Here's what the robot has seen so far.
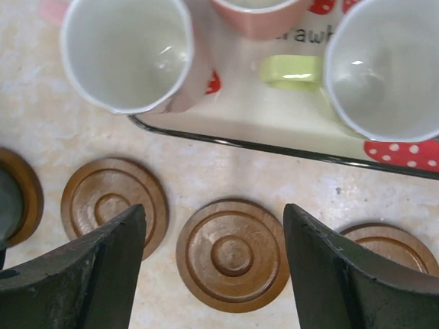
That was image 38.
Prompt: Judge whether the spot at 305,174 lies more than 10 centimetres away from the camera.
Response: Yes

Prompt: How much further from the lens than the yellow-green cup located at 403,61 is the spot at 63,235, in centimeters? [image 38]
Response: 11.6 centimetres

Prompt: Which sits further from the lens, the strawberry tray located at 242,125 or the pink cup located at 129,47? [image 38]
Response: The strawberry tray

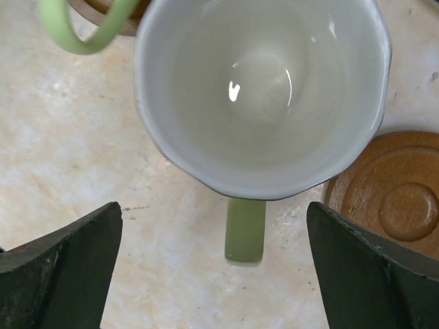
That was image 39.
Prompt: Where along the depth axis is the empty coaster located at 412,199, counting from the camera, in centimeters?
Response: 21.7 centimetres

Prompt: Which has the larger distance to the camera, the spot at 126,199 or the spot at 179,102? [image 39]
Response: The spot at 126,199

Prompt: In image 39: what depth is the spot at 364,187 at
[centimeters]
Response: 21.7 centimetres

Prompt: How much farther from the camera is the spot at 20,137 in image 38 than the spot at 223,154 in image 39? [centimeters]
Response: 22.0 centimetres

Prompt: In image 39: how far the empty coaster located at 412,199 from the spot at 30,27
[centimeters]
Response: 29.2 centimetres

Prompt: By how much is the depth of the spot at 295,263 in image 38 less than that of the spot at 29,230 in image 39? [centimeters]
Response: 13.8 centimetres

